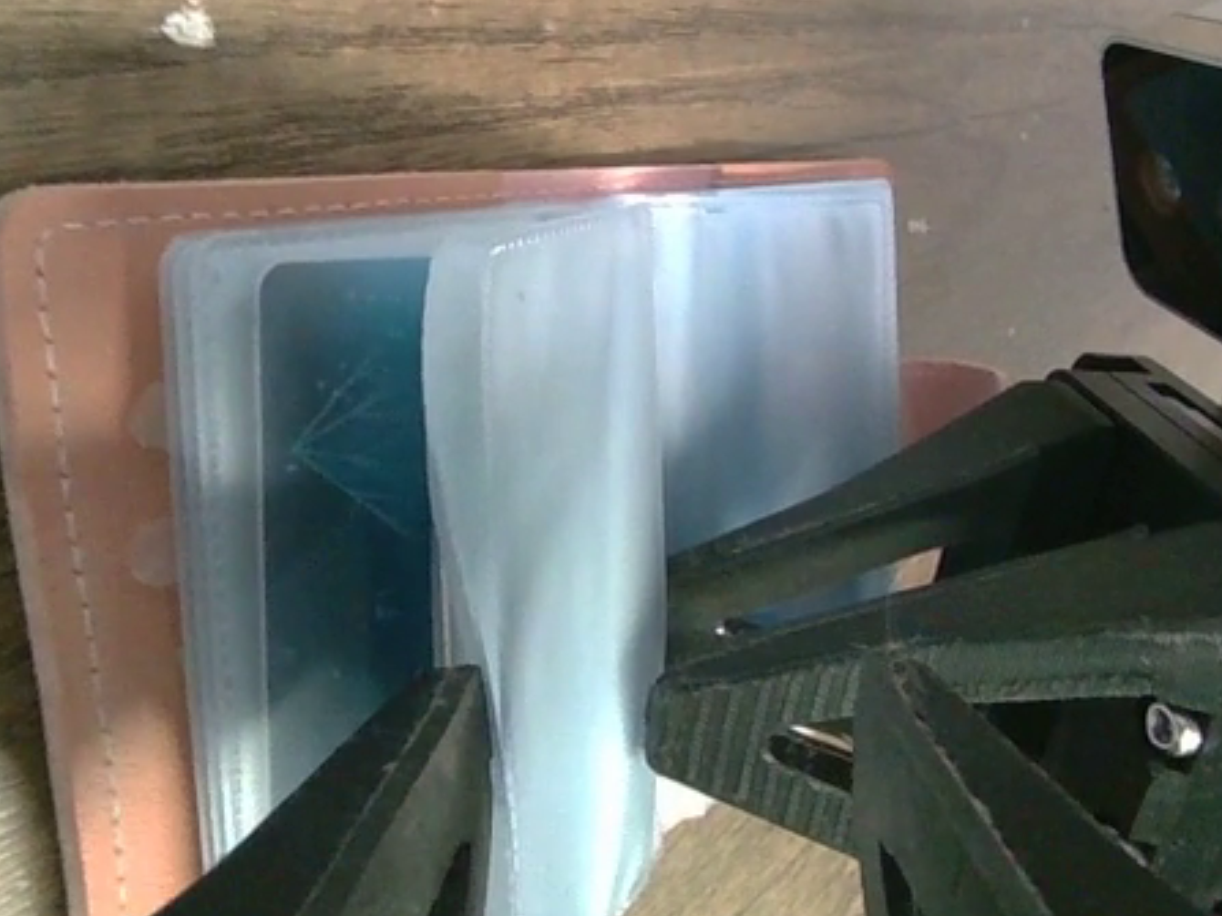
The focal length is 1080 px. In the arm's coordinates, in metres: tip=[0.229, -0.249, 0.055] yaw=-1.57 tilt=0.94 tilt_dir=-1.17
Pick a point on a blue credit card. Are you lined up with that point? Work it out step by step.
Blue credit card: pixel (343, 403)
Spot straight below the gripper: (370, 616)
Error right in the image ≈ -0.003 m
Error up in the image ≈ 0.025 m
Image right, in the arm's axes = (cos(yaw), sin(yaw)) = (cos(-1.57), sin(-1.57)) = (0.001, -1.000)
Image up, in the arm's axes = (-sin(yaw), cos(yaw)) = (1.000, 0.001)
Move = error right × image right + error up × image up = -0.003 × (0.001, -1.000) + 0.025 × (1.000, 0.001) = (0.025, 0.003) m
Target = tip + move = (0.229, -0.249) + (0.025, 0.003) = (0.254, -0.246) m
Distance to move = √(0.025² + 0.003²) = 0.025 m
Lined up (within 0.02 m)? 0.025 ≥ 0.02, so no
